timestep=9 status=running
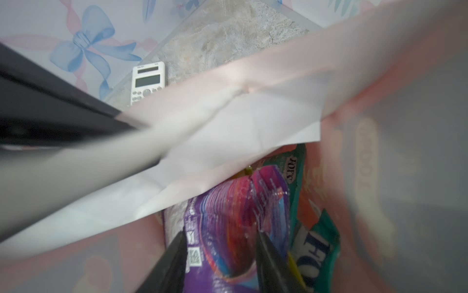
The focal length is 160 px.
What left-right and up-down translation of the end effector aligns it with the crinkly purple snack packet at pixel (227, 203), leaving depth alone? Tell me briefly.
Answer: Translate 0.2 inches right and 0.2 inches up.
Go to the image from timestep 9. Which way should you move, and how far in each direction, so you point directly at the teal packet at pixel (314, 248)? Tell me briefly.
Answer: 3.1 inches right and 1.8 inches down, roughly.
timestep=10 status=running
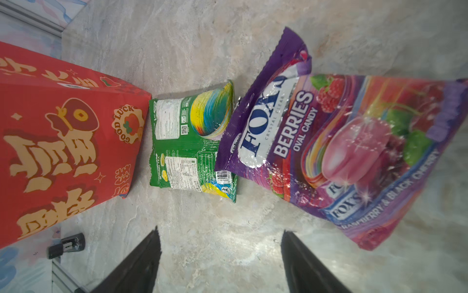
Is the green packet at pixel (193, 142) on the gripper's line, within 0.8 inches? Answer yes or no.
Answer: No.
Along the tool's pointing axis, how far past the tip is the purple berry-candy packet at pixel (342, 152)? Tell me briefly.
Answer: 1.9 inches along the approach axis.
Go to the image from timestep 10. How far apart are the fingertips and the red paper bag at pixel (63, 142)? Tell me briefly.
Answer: roughly 8.2 inches
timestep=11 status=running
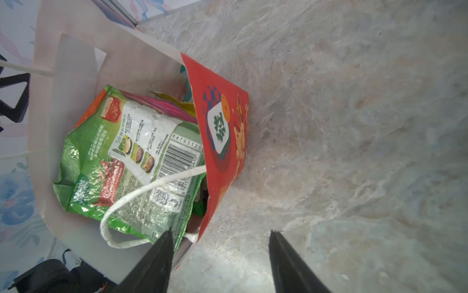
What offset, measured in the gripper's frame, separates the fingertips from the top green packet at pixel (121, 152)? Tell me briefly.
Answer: 3.7 inches left, 0.4 inches up and 3.1 inches forward in the hand's frame.
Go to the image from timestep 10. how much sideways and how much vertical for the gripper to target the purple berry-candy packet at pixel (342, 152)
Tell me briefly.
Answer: About 3.7 inches right and 1.1 inches up.
